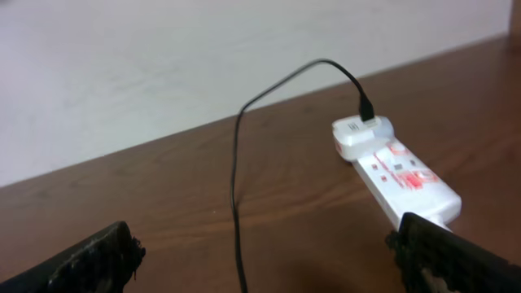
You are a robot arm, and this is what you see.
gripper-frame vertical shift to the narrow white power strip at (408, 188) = Down by 0.082 m.
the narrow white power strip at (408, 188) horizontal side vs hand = Right.
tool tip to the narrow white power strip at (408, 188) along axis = 0.157 m.
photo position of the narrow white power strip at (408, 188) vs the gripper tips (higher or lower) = Higher.
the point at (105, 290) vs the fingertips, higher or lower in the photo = Lower.
